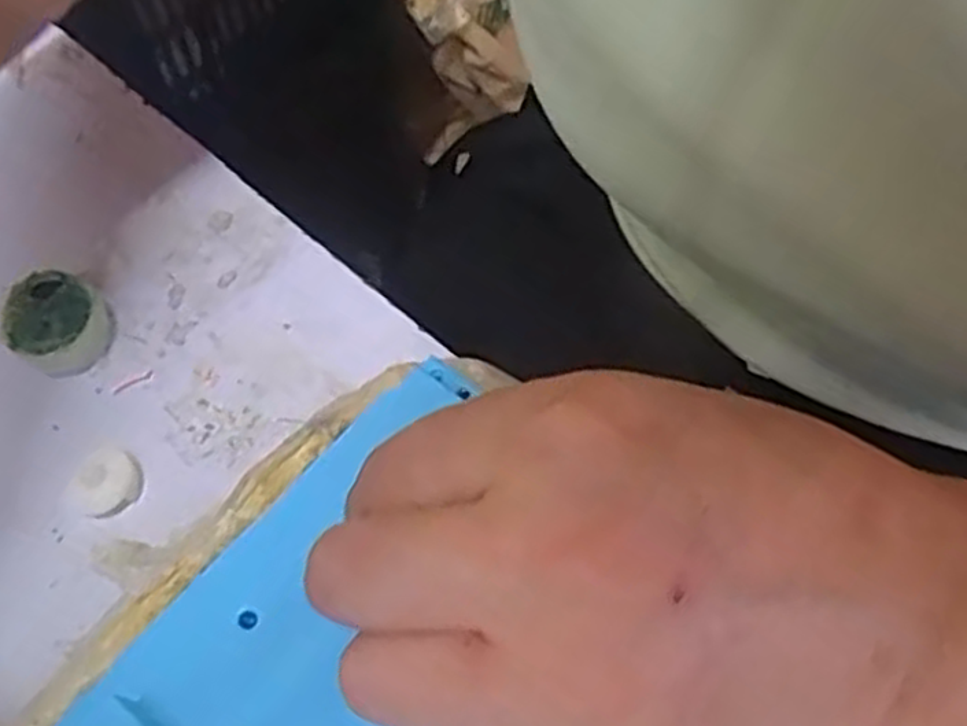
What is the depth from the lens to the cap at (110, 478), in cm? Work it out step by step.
Edges: (68, 485), (144, 485)
Actual span across the view ≈ 2.4 cm
Span in the image = 144 − 68 = 76 px
Focal length ≈ 940 px
Depth = focal length × actual span ÷ span in the image = 940 × 2.4 ÷ 76 = 29.7 cm
